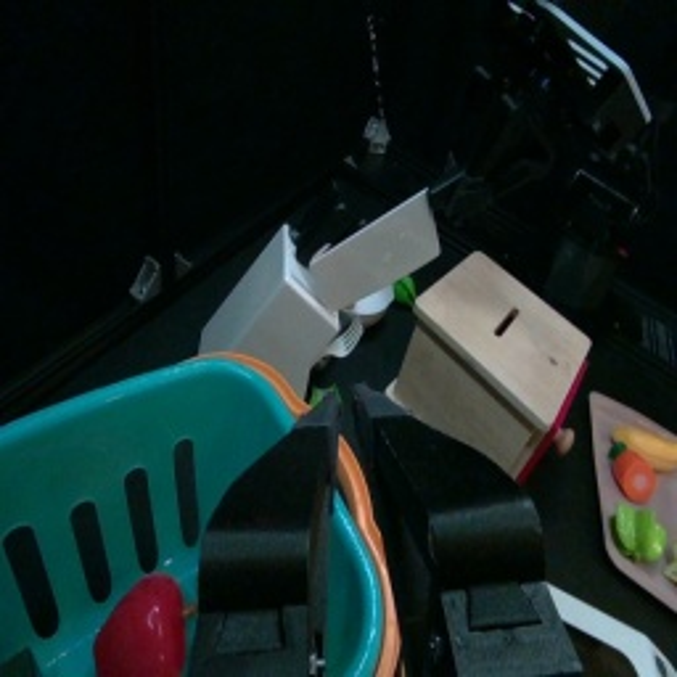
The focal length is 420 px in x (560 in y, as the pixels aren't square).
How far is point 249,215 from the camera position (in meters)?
0.72

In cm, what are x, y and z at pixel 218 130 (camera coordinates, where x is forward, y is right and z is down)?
(57.0, -16.8, -21.8)

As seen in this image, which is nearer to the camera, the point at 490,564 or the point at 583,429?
the point at 490,564

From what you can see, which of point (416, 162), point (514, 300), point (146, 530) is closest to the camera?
point (146, 530)

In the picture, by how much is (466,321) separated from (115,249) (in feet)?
1.33

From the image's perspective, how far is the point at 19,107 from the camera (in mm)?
336

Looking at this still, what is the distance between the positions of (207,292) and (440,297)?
0.32 m

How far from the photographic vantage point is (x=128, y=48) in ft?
1.31

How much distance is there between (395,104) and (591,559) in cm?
90.1

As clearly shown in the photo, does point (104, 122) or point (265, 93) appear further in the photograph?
point (265, 93)

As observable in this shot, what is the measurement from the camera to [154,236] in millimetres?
514

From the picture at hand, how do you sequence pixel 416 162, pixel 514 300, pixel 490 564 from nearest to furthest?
pixel 490 564 < pixel 514 300 < pixel 416 162

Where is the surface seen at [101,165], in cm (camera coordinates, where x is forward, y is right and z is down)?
(42.0, -24.3, -13.5)

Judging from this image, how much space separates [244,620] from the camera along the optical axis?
0.226 feet

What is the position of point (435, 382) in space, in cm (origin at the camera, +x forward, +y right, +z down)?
(47.6, 10.9, 3.5)

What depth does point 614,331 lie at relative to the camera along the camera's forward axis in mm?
837

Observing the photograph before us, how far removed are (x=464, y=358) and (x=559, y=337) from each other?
14.5cm

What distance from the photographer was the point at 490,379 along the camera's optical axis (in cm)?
42.2

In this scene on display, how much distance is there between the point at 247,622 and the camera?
6.9 cm

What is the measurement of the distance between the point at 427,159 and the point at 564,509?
786mm

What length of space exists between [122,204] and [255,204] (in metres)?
0.29

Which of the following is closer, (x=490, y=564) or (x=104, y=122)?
(x=490, y=564)

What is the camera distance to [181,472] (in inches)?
12.05
